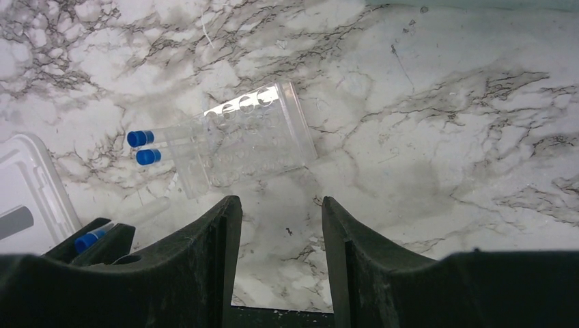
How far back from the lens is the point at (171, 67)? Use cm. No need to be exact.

It's roughly 32 cm from the lens.

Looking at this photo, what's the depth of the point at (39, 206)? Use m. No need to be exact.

Its depth is about 0.41 m.

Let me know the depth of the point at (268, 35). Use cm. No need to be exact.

That's 27 cm.

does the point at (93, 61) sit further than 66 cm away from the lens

No.

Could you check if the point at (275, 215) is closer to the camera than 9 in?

No.

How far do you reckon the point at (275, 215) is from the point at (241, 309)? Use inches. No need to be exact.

5 in

